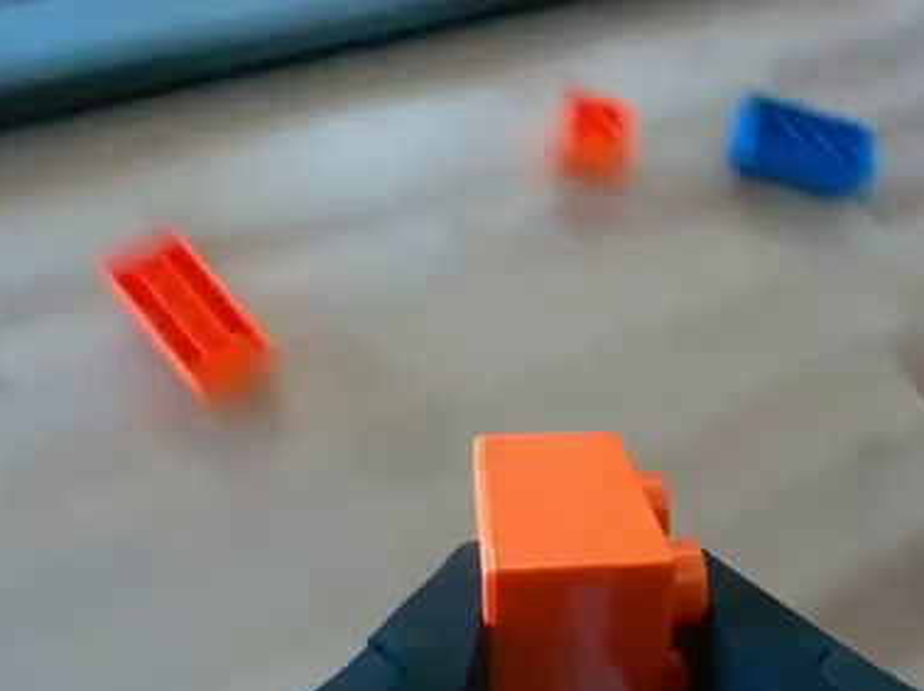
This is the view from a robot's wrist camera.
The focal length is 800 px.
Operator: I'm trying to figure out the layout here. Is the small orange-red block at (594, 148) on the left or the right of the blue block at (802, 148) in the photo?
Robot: left
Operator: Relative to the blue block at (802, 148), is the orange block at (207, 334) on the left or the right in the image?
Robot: left
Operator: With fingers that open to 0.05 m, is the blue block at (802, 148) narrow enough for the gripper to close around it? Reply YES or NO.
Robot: YES
